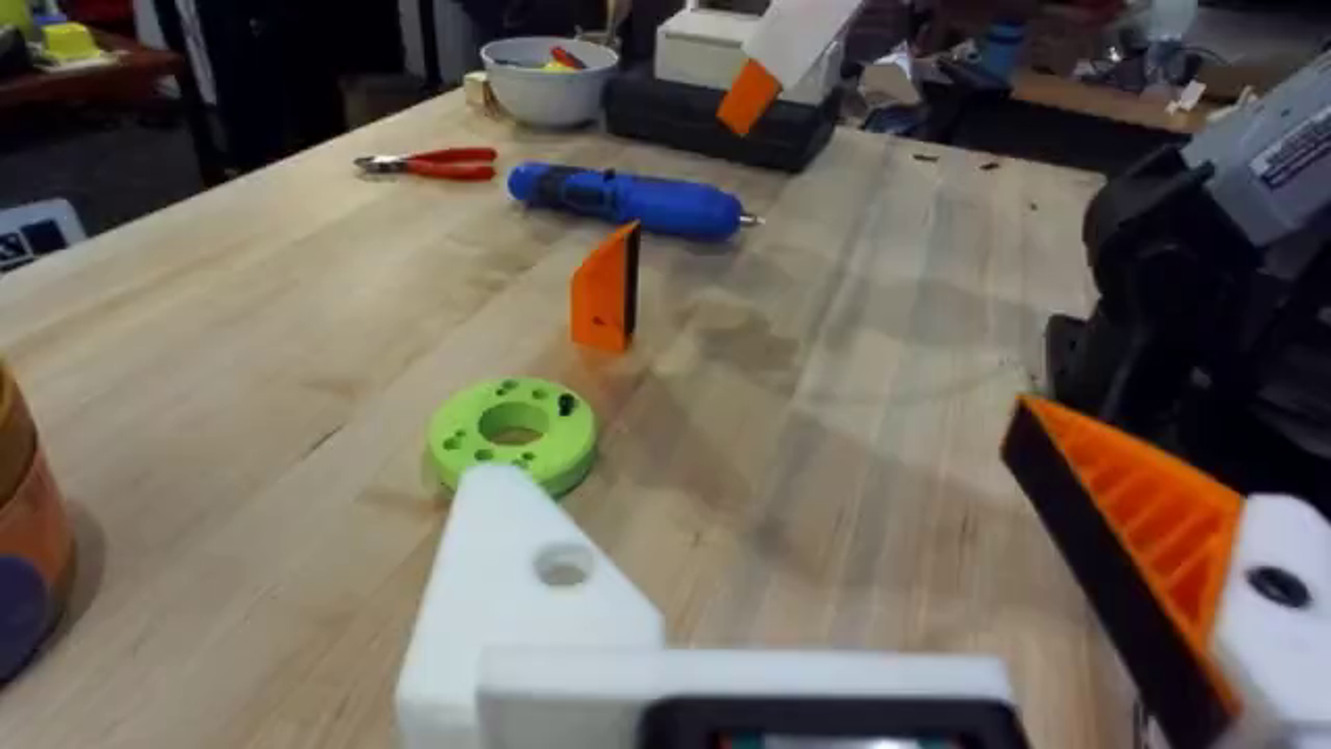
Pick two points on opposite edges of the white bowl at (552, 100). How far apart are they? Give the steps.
Actual size ≈ 12.5 cm
Edge pixels: (489, 82), (606, 82)
Apparent size = 606 - 489 = 117 px
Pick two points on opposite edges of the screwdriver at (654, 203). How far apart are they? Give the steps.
Actual size ≈ 22.3 cm
Edge pixels: (508, 179), (760, 221)
Apparent size = √((760 - 508)² + (221 - 179)²) = 255 px
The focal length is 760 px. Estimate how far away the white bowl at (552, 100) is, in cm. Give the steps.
Depth = focal length × actual size / apparent size = 760 × 12.5 / 117 = 81.2 cm
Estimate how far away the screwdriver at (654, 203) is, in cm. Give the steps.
Depth = focal length × actual size / apparent size = 760 × 22.3 / 255 = 66.5 cm
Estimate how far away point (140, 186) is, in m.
2.72
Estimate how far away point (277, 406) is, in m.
0.44
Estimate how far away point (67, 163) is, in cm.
285.9
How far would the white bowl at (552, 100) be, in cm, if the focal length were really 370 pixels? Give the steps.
Depth = focal length × actual size / apparent size = 370 × 12.5 / 117 = 39.5 cm
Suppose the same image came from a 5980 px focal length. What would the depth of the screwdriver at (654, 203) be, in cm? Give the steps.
Depth = focal length × actual size / apparent size = 5980 × 22.3 / 255 = 523.0 cm
